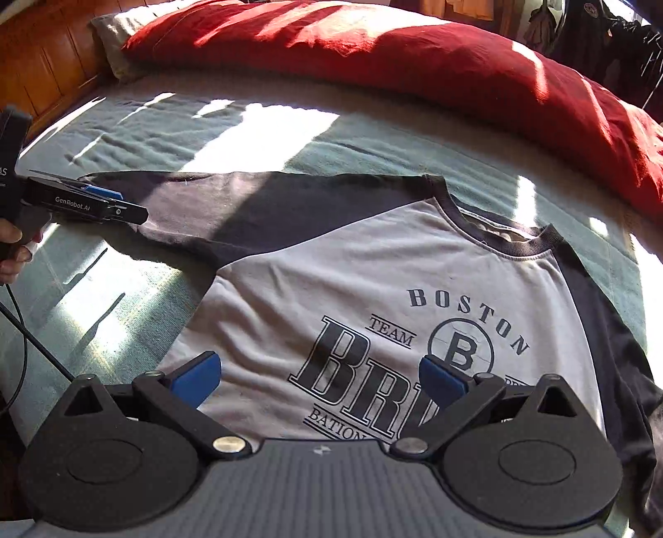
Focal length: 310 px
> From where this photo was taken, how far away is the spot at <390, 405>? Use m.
0.219 m
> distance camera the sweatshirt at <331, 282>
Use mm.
276 mm
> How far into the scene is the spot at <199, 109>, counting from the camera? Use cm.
52.9 cm
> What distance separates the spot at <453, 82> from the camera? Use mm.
425 mm
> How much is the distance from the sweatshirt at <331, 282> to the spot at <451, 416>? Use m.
0.214 m
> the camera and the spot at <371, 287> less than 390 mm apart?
yes
